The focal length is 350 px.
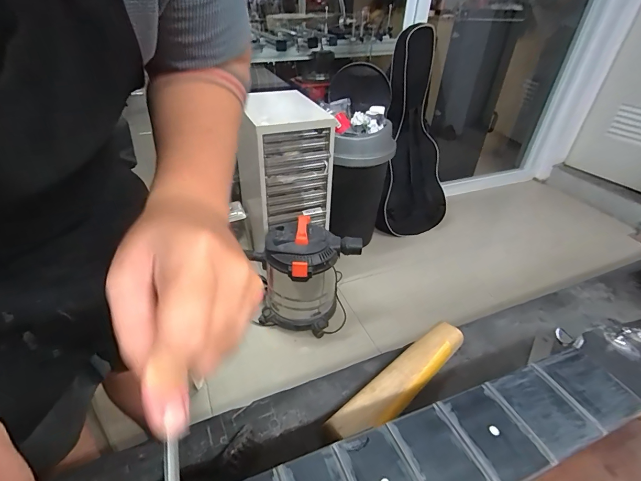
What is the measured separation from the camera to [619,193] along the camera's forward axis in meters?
2.063

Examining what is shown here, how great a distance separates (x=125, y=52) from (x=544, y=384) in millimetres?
345

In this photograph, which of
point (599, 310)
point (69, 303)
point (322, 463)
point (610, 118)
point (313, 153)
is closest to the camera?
point (322, 463)

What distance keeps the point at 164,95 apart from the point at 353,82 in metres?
1.419

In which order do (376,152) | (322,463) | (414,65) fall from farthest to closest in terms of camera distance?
(414,65) > (376,152) > (322,463)

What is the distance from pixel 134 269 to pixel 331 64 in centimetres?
189.2

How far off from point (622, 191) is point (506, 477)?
103.79 inches

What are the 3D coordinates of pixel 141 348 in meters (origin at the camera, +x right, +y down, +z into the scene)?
(-0.091, 0.054, 0.173)

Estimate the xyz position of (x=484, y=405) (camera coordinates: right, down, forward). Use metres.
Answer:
(0.085, 0.086, 0.182)

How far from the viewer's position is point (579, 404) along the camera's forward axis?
183 millimetres

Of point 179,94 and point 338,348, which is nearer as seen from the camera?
point 179,94

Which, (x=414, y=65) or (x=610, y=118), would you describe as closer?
(x=414, y=65)

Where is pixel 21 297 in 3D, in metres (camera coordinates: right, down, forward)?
(-0.360, 0.068, 0.407)

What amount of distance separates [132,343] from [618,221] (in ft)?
8.302

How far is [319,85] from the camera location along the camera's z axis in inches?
71.17

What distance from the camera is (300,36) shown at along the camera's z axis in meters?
1.593

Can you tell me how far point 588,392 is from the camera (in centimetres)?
18.9

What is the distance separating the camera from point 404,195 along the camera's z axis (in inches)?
70.35

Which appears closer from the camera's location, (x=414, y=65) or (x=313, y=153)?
(x=313, y=153)

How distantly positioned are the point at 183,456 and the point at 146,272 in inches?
7.22

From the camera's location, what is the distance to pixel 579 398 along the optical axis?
18.7 centimetres

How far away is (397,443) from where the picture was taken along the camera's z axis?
6.49 inches

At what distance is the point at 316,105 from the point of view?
143.4 centimetres
